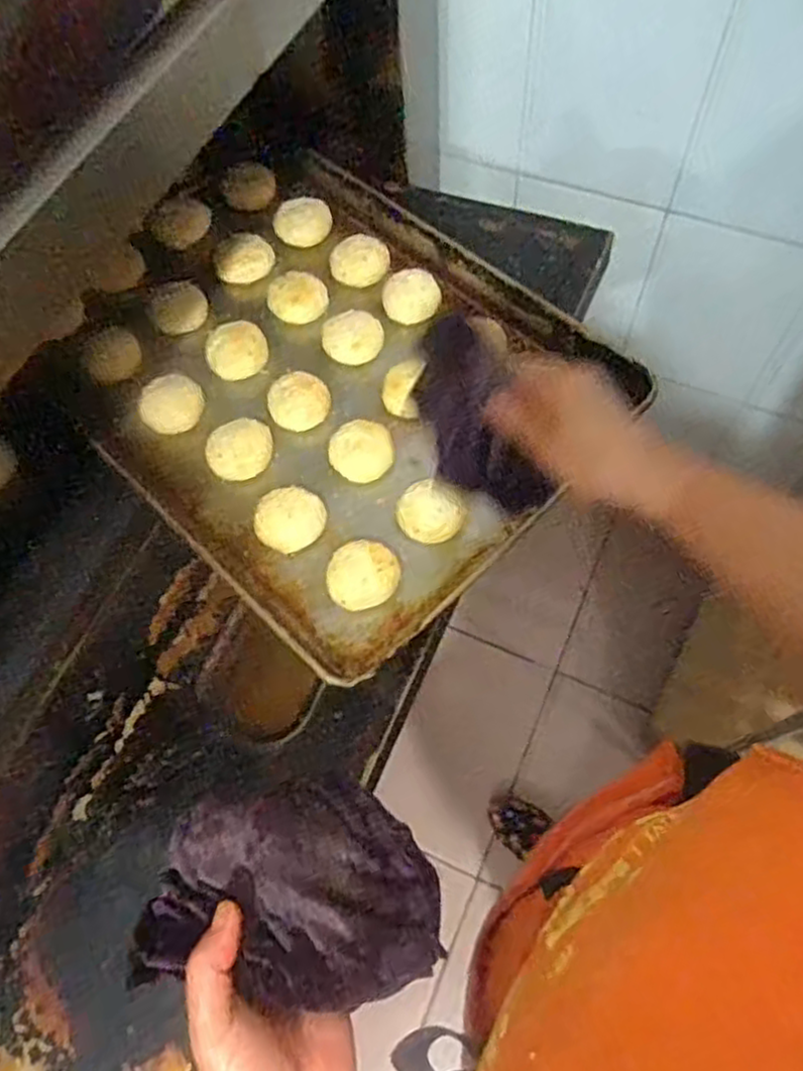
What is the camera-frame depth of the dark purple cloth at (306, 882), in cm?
40.0
